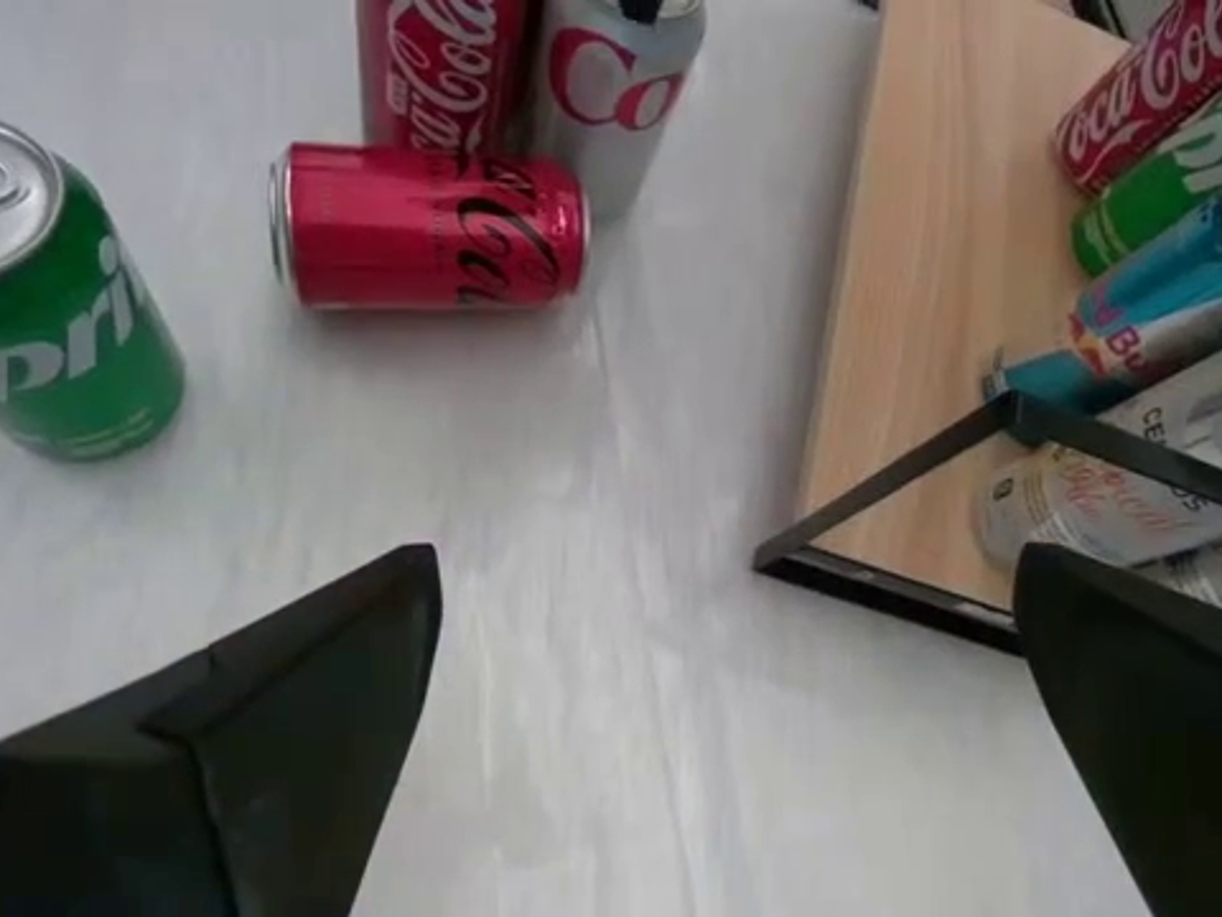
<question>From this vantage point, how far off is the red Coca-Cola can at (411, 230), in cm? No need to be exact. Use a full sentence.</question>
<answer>In this image, the depth of the red Coca-Cola can at (411, 230) is roughly 32 centimetres.</answer>
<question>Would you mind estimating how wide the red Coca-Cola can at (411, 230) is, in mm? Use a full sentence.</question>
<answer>The red Coca-Cola can at (411, 230) measures 61 millimetres across.</answer>
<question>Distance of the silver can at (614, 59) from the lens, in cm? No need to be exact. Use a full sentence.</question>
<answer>Along the camera's viewing axis, the silver can at (614, 59) is 32 centimetres out.</answer>
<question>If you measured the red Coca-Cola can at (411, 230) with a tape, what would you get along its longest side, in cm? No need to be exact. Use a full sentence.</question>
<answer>Measured along its longest side, the red Coca-Cola can at (411, 230) is about 12 centimetres.</answer>
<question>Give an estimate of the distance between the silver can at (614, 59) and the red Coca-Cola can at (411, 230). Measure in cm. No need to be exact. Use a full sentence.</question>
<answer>The straight-line distance between the silver can at (614, 59) and the red Coca-Cola can at (411, 230) is 10 centimetres.</answer>
